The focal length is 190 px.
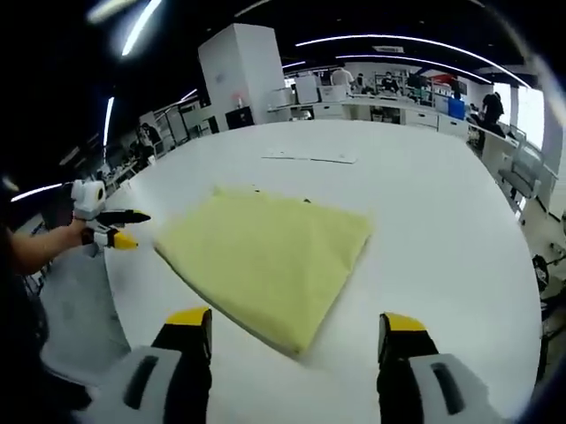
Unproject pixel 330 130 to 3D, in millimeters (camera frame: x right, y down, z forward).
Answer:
(159, -396, 688)

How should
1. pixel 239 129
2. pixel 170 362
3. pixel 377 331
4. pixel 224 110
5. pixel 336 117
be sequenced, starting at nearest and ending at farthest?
pixel 170 362 < pixel 377 331 < pixel 239 129 < pixel 336 117 < pixel 224 110

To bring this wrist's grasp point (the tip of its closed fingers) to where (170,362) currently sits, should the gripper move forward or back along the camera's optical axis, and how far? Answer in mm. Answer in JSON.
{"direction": "back", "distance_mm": 81}

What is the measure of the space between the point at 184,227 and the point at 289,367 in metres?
0.322

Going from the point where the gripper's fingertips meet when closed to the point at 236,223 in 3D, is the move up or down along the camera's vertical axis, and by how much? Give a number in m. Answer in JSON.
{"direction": "up", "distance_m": 0.059}

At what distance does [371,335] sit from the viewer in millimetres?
146

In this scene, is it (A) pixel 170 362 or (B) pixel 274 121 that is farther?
(B) pixel 274 121

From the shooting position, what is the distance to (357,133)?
0.607 m

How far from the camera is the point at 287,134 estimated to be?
28.72 inches

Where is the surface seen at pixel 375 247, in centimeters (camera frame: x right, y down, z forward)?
(11.2, 2.9, 23.2)

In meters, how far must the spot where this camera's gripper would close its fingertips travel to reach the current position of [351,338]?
0.075

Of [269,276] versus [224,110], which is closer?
[269,276]

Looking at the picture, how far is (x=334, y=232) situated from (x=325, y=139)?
0.479 m

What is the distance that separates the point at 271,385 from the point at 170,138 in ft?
20.897

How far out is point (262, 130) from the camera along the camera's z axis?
0.919 m

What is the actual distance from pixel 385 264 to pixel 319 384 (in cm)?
15.8

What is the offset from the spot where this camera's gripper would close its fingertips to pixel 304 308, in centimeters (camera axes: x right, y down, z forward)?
(0.2, 3.3, 5.7)

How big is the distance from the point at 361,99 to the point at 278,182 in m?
2.678

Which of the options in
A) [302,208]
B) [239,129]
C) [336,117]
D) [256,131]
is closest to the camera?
[302,208]

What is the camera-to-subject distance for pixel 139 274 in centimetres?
26.7

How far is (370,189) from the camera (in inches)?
13.08

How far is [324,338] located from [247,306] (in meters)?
0.094

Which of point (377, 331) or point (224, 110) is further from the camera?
point (224, 110)

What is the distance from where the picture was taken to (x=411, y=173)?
354 mm

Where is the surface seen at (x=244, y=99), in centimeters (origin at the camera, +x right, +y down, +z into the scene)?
(-71.8, -192.2, 228.9)

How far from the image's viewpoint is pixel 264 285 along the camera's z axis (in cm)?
21.4

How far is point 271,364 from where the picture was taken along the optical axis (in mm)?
144
